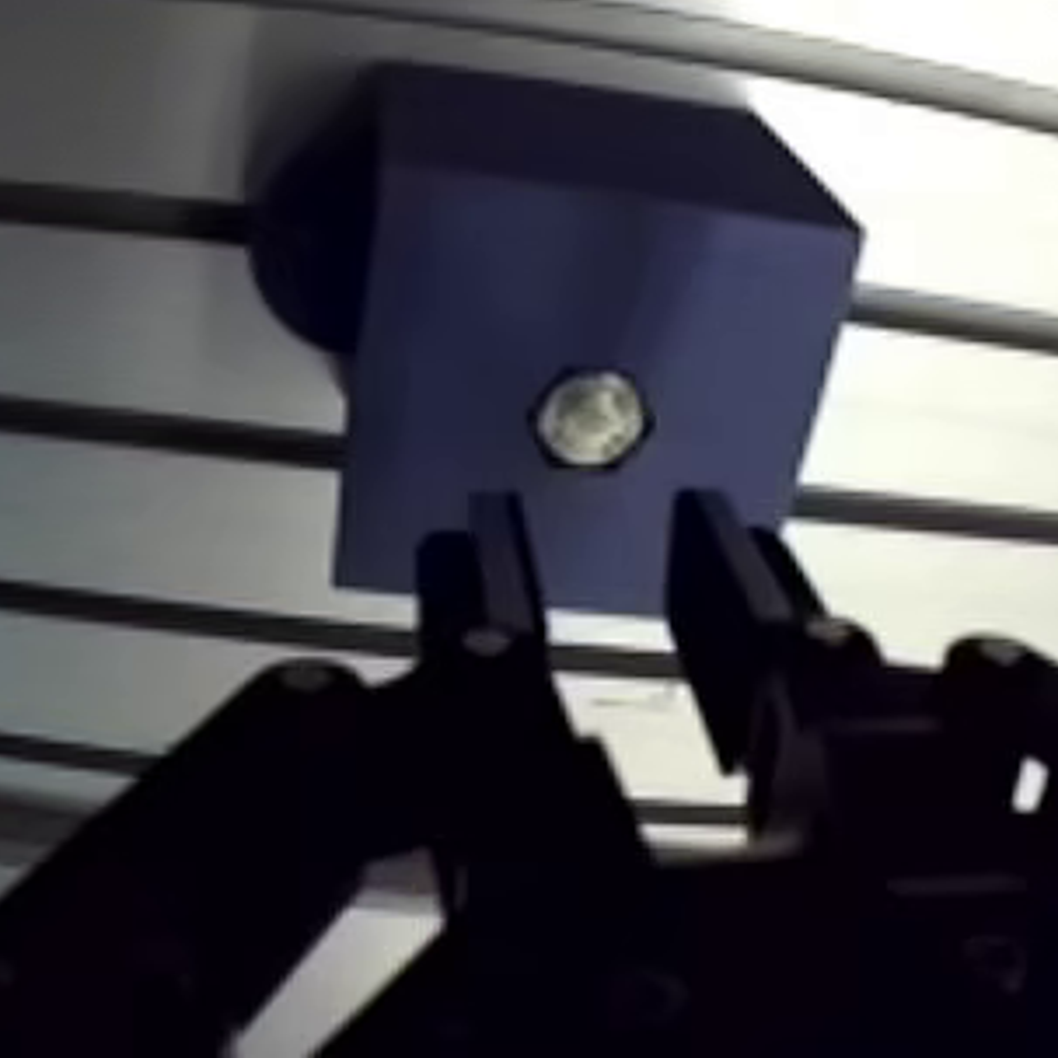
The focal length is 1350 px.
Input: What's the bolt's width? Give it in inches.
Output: ~0.7 in
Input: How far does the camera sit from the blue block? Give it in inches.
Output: ~7.8 in
